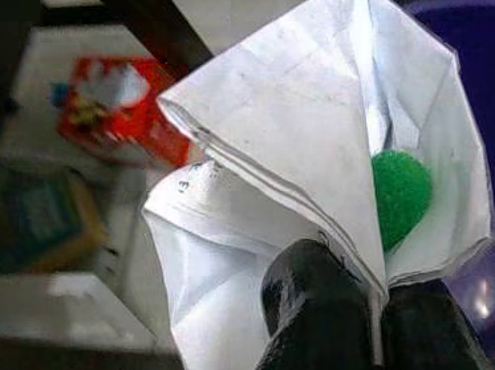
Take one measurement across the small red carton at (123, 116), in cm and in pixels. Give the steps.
Actual size ≈ 14.0 cm
Edge pixels: (122, 163), (126, 57)
Size in the image = √((126 - 122)² + (163 - 57)²) = 106 px
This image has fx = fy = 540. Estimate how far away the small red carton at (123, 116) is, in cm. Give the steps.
Distance from the camera = focal length · actual size / size in the image = 540 · 14.0 / 106 = 71.3 cm
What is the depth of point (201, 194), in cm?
11.8
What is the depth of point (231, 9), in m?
0.806
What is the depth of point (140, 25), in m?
0.529
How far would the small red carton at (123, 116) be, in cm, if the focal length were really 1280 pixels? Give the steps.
Distance from the camera = focal length · actual size / size in the image = 1280 · 14.0 / 106 = 169.1 cm
